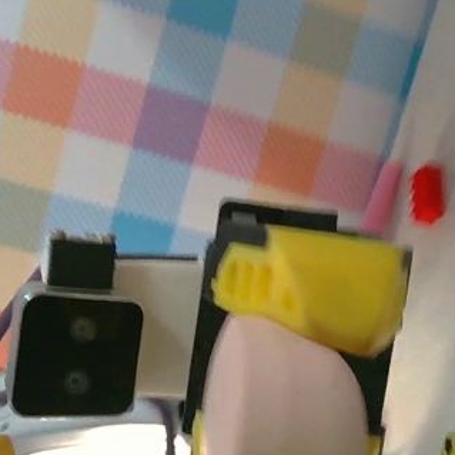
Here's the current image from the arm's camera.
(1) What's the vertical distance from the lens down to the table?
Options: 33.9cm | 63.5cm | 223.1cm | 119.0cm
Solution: 33.9cm
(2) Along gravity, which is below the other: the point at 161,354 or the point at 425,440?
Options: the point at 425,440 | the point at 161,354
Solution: the point at 425,440
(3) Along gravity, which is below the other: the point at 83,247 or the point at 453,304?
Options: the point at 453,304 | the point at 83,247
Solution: the point at 453,304
